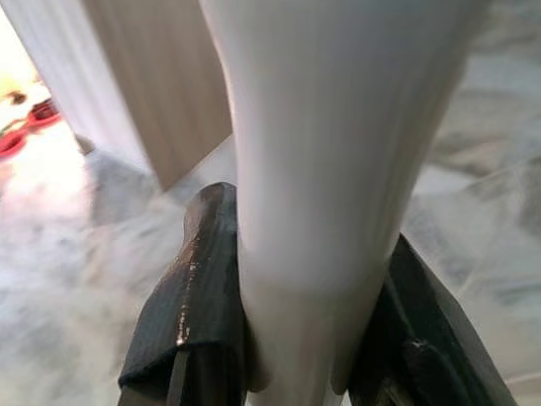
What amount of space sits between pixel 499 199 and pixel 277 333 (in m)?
1.125

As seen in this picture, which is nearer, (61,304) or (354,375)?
(354,375)

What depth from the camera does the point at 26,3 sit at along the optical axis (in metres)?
0.916

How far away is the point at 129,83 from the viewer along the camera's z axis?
0.947m

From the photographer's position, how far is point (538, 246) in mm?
934

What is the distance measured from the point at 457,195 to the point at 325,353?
109.4 centimetres

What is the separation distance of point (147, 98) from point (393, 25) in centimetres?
103.3

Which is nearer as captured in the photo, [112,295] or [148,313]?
[148,313]

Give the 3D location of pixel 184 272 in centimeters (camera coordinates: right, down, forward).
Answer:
(-1.3, 1.1, 6.3)

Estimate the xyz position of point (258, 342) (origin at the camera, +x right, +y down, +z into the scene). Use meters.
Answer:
(-0.002, 0.022, 0.065)

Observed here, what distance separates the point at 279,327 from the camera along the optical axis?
0.202ft

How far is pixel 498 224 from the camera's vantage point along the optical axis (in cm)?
98.1

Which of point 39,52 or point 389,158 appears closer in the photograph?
point 389,158

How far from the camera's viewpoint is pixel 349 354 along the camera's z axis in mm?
67

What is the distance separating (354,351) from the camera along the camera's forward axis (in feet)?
0.221

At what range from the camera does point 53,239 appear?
109.6cm

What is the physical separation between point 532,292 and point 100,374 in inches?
36.17

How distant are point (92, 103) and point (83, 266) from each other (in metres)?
0.424

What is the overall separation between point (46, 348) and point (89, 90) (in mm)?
619

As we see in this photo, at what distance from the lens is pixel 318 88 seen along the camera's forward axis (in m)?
0.055

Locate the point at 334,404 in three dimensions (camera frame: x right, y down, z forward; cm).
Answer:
(1.2, 3.7, 7.6)
